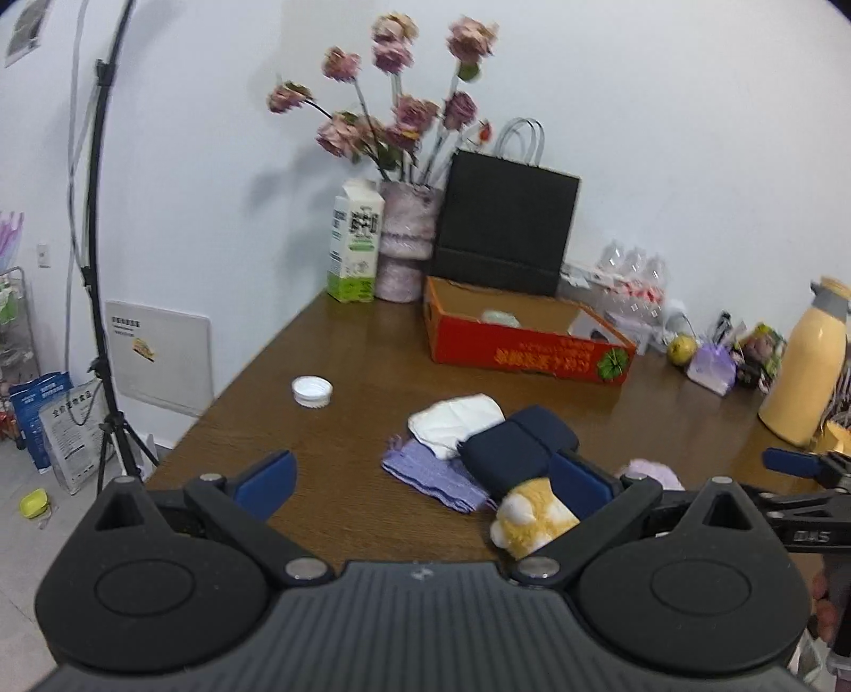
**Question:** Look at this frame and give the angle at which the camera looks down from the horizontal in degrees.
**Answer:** 22 degrees

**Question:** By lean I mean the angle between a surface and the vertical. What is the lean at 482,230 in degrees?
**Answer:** 3 degrees

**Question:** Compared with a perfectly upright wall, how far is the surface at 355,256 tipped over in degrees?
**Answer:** 1 degree

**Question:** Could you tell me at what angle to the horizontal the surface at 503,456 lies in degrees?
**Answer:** 12 degrees

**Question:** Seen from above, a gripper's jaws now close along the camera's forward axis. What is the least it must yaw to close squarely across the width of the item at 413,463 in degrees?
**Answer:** 31 degrees

